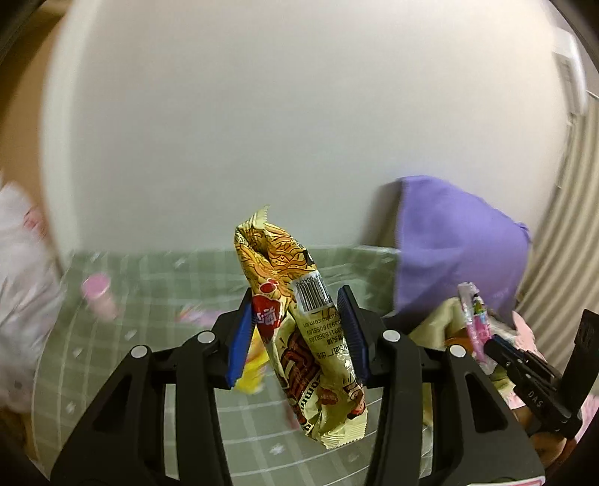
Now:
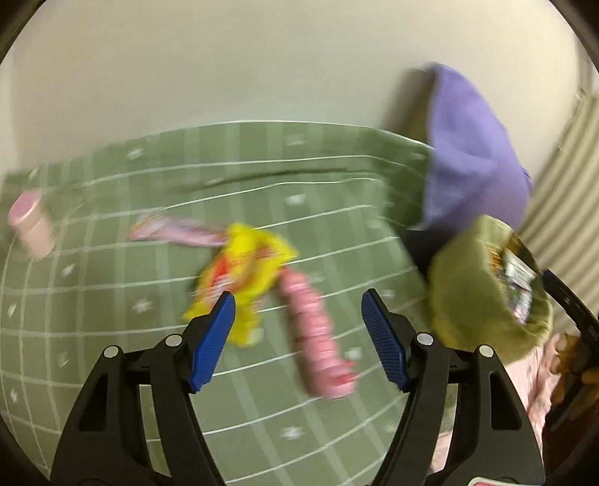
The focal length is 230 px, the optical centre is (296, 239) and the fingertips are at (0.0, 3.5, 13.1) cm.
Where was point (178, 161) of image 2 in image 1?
[210, 271]
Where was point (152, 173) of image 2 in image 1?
[192, 277]
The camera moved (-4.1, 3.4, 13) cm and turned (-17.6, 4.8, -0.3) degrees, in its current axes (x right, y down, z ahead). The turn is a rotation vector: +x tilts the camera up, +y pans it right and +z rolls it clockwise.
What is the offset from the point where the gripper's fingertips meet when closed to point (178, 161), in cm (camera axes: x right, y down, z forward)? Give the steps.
In image 1: (210, 271)
Lens distortion: too large to triangulate
Estimated depth ~ 23.1 cm
Right of the camera ~ -13.8 cm
Down from the camera ~ -9.1 cm
Offset = (right, down, depth) - fingertips = (-13.8, -9.1, 23.1) - (0.0, 3.5, 13.1) = (-13.8, -12.6, 10.0) cm
Between the fingers? no
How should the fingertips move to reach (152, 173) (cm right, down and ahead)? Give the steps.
In image 1: (192, 277)
Lens distortion: too large to triangulate
Estimated depth ~ 22.7 cm
Right of the camera ~ -17.3 cm
Down from the camera ~ -7.9 cm
Offset = (right, down, depth) - fingertips = (-17.3, -7.9, 22.7) - (0.0, 3.5, 13.1) = (-17.3, -11.4, 9.6) cm
Between the fingers? no
